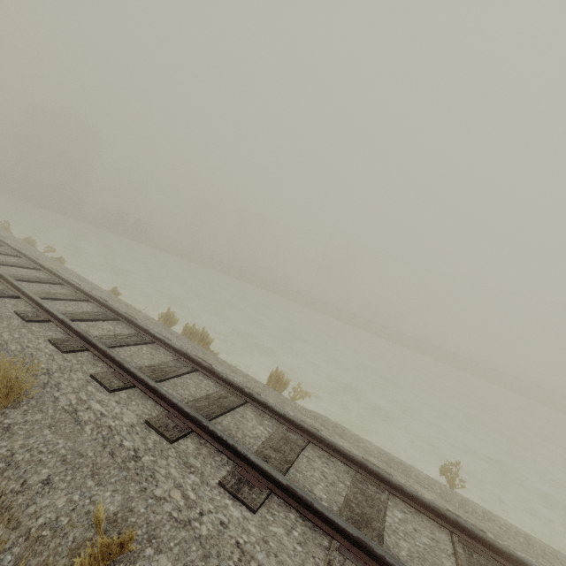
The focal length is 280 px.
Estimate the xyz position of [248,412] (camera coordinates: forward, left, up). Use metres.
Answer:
(5.32, 0.66, -2.43)

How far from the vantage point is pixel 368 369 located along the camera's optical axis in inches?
679

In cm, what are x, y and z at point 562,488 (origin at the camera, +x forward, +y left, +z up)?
(1012, -1001, -736)

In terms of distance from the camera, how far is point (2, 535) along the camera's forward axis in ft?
8.40

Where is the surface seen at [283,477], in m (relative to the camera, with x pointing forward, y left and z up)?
(3.66, -0.01, -2.51)

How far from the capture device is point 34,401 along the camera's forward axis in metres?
3.92

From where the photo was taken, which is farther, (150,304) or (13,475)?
(150,304)

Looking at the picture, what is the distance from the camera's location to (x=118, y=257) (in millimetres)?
23969

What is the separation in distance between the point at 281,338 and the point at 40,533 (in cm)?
1504

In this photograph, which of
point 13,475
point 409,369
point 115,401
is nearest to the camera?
point 13,475

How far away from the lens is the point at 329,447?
492 cm

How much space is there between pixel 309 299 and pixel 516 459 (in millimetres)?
31884

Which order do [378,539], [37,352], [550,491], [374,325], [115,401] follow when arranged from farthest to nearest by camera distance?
1. [374,325]
2. [550,491]
3. [37,352]
4. [115,401]
5. [378,539]

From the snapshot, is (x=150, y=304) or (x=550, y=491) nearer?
(x=550, y=491)

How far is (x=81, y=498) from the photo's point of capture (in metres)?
2.91

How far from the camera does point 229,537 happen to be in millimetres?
2949

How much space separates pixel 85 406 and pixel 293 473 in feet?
10.4

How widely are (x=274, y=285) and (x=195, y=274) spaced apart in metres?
16.7

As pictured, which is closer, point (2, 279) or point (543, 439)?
point (2, 279)

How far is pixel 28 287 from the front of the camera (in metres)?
7.45

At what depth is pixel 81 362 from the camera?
4977 millimetres

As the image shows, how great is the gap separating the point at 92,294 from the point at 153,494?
650 cm
